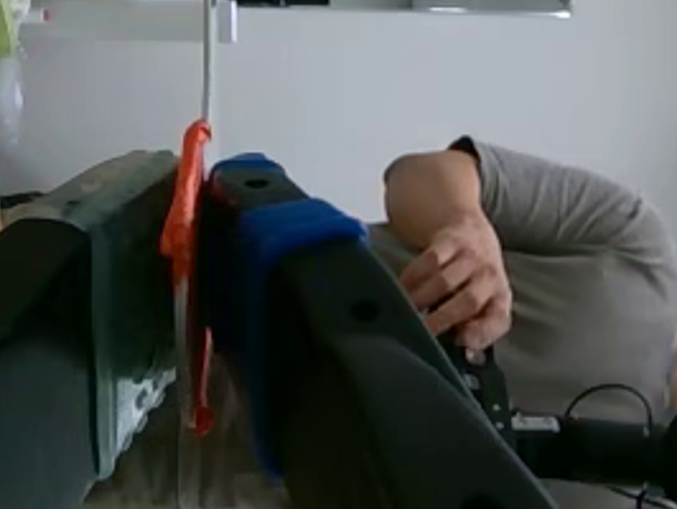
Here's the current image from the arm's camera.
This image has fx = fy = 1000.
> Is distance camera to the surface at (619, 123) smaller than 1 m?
no
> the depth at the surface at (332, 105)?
2.450 m
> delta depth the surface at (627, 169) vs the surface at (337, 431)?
2.432 m
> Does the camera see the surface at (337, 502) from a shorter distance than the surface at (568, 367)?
yes
